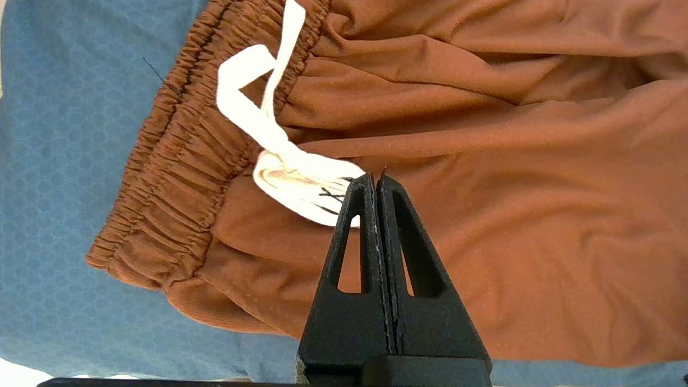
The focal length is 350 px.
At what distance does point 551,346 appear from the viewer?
221 mm

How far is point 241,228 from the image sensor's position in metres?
0.173

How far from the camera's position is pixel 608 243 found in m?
0.226

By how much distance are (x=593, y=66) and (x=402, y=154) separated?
0.149 metres

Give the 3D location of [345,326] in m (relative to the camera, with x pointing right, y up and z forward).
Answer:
(0.000, -0.029, 0.075)

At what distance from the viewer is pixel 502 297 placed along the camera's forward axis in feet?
0.685

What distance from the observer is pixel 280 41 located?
17.5cm

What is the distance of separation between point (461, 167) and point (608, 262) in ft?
0.416

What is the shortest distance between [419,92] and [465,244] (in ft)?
0.285

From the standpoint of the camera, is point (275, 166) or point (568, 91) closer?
point (275, 166)

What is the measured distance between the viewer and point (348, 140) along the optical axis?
0.581 feet

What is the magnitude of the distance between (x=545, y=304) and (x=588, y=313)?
0.034 metres

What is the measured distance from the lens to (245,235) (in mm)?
173

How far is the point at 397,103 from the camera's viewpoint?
18.2 cm

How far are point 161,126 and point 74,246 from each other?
79 mm

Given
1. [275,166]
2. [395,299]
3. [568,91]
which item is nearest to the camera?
[395,299]

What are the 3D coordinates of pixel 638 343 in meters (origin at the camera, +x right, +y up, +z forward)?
(0.195, -0.100, 0.231)

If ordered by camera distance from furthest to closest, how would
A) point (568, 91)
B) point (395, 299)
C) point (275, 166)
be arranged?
point (568, 91)
point (275, 166)
point (395, 299)

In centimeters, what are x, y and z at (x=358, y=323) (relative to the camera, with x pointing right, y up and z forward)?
(0.3, -2.8, 7.6)

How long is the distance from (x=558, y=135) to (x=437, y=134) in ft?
0.261

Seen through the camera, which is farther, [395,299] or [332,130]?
[332,130]

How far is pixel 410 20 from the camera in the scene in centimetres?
18.8

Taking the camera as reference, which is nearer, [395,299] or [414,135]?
[395,299]
